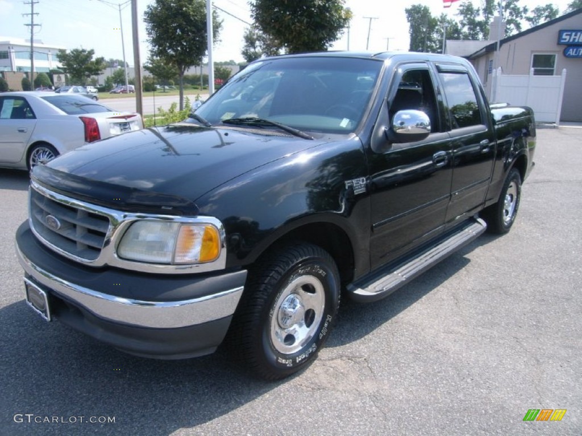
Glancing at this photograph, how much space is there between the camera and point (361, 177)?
311cm

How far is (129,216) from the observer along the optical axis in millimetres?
2354

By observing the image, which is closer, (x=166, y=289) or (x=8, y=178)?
(x=166, y=289)

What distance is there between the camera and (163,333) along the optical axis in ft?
7.57

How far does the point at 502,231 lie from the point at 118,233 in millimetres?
4858

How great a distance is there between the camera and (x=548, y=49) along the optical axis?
2270 cm

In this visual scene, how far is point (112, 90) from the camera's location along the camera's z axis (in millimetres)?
68125

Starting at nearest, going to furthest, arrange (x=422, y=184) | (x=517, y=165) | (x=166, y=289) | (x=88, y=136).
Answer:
1. (x=166, y=289)
2. (x=422, y=184)
3. (x=517, y=165)
4. (x=88, y=136)

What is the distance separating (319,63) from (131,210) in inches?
83.9

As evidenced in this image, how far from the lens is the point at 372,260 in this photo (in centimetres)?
342

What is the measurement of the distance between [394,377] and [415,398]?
0.72ft

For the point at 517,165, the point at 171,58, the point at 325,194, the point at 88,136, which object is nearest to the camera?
the point at 325,194

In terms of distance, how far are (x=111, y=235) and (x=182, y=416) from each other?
1036 millimetres

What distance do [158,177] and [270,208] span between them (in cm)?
60

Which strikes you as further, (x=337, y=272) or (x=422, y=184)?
(x=422, y=184)

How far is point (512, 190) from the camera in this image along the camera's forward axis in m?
5.86

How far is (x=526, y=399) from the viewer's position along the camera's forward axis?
285cm

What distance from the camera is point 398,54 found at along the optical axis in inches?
152

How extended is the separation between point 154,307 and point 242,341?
22.1 inches

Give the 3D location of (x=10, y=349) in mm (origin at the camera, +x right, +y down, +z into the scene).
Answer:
(-1789, 839, 3139)

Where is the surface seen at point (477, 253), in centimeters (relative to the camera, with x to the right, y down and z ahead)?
(202, 39, 534)

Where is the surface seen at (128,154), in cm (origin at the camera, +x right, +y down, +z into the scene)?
(-96, -38, 291)
